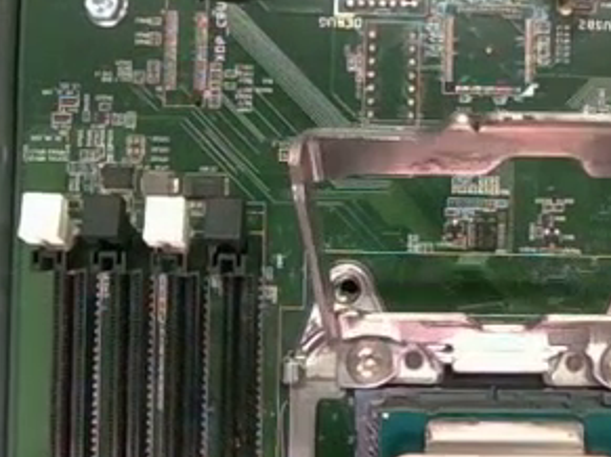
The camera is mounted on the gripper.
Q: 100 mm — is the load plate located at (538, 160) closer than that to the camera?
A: no
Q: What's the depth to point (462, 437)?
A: 143 mm
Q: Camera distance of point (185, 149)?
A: 163 mm
